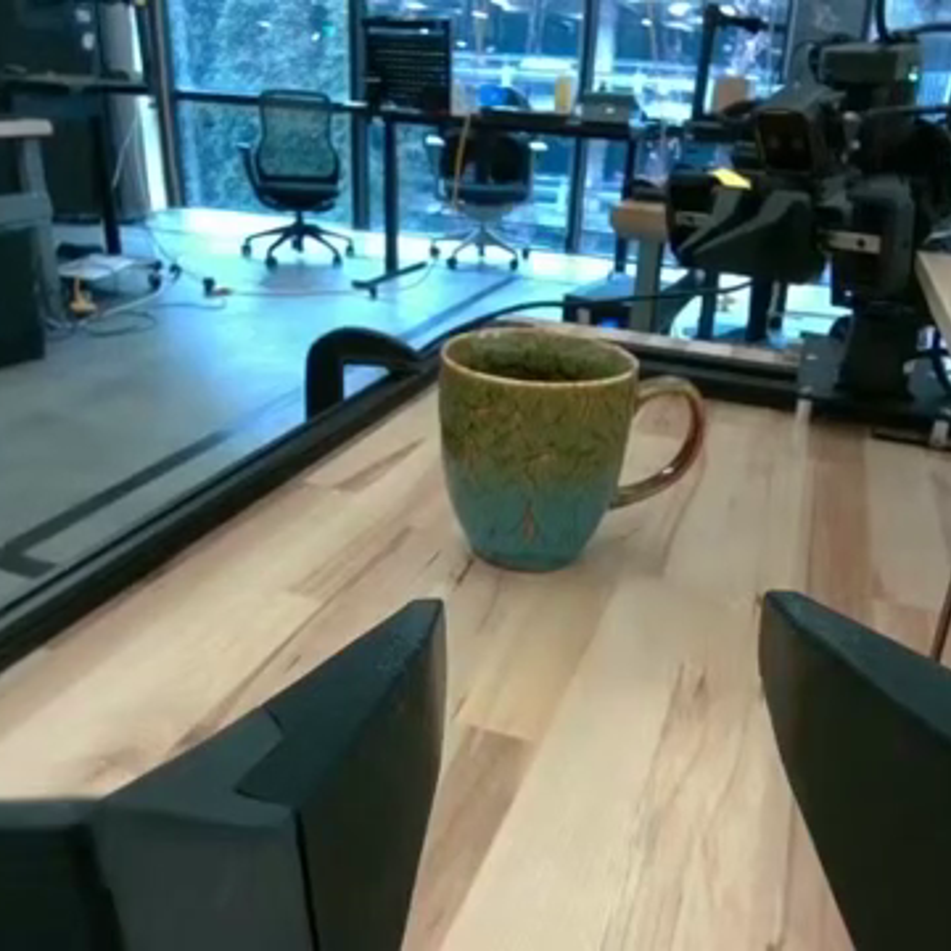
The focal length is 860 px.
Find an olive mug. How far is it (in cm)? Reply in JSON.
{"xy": [540, 442], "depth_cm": 41.9}
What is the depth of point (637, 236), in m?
2.03
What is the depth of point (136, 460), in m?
2.59
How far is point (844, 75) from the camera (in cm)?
57.4
